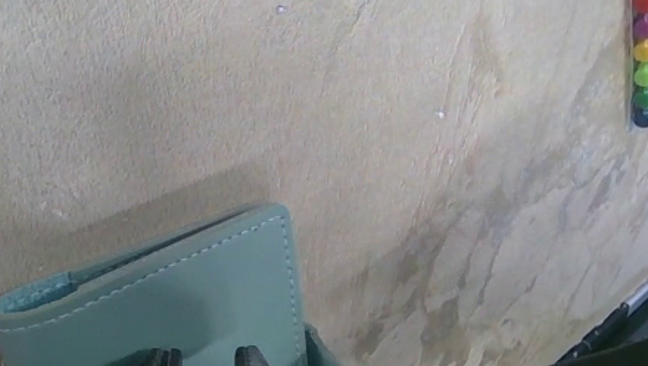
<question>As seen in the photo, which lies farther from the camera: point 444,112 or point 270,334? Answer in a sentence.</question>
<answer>Between point 444,112 and point 270,334, the one lying at greater depth is point 444,112.</answer>
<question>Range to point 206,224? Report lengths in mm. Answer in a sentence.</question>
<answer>The depth at point 206,224 is 162 millimeters.</answer>
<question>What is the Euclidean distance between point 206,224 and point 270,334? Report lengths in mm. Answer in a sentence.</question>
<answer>The distance separating point 206,224 and point 270,334 is roughly 34 millimeters.</answer>
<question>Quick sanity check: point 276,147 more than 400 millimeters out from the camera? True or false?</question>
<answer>false</answer>
